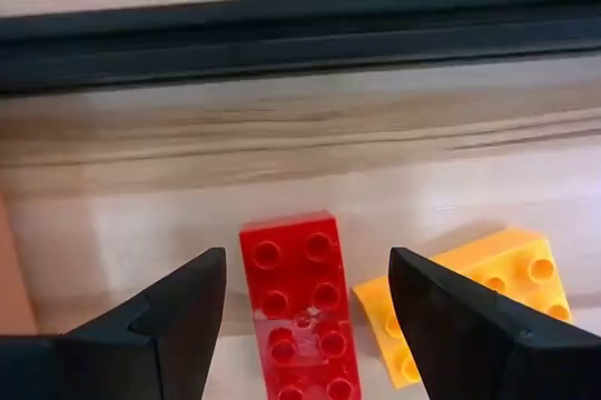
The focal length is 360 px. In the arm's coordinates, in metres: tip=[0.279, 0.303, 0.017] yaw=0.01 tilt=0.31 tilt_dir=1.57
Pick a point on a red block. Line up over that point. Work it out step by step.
Red block: at (289, 246)
Going straight down, the gripper lands at: (311, 264)
Error right in the image ≈ -0.006 m
Error up in the image ≈ 0.005 m
Image right, in the arm's axes = (cos(yaw), sin(yaw)) = (cos(0.01), sin(0.01)) = (1.000, 0.010)
Image up, in the arm's axes = (-sin(yaw), cos(yaw)) = (-0.010, 1.000)
Move = error right × image right + error up × image up = -0.006 × (1.000, 0.010) + 0.005 × (-0.010, 1.000) = (-0.006, 0.005) m
Goal = tip + move = (0.279, 0.303) + (-0.006, 0.005) = (0.273, 0.308) m
Length of the move = √((-0.006)² + 0.005²) = 0.008 m
Lined up before moving (within 0.02 m)? 0.008 < 0.02, so yes
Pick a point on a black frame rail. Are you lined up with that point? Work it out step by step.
Black frame rail: at (233, 39)
Going straight down, the gripper lands at: (311, 264)
Error right in the image ≈ -0.024 m
Error up in the image ≈ 0.073 m
Image right, in the arm's axes = (cos(yaw), sin(yaw)) = (cos(0.01), sin(0.01)) = (1.000, 0.010)
Image up, in the arm's axes = (-sin(yaw), cos(yaw)) = (-0.010, 1.000)
Move = error right × image right + error up × image up = -0.024 × (1.000, 0.010) + 0.073 × (-0.010, 1.000) = (-0.025, 0.073) m
Goal = tip + move = (0.279, 0.303) + (-0.025, 0.073) = (0.254, 0.376) m
Length of the move = √((-0.025)² + 0.073²) = 0.077 m
Lined up (within 0.02 m)? 0.077 ≥ 0.02, so no
